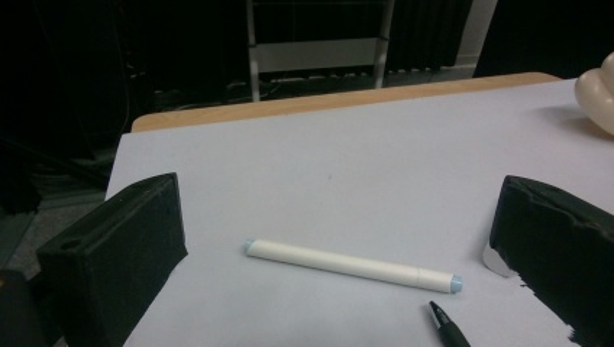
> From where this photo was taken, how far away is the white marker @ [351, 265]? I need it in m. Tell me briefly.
Depth: 0.213 m.
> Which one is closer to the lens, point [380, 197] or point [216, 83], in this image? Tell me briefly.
Point [380, 197], by the look of it.
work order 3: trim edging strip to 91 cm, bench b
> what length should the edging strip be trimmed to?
91 cm
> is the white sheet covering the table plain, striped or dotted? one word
plain
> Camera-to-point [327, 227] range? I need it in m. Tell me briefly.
The depth is 0.254 m.
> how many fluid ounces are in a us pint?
16 fluid ounces
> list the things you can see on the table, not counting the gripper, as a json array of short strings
["white marker with light blue ends", "black pen tip", "partly hidden white object", "rounded beige object"]
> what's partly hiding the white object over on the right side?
the right gripper finger
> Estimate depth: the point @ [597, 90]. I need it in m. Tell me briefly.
Roughly 0.379 m from the viewpoint.
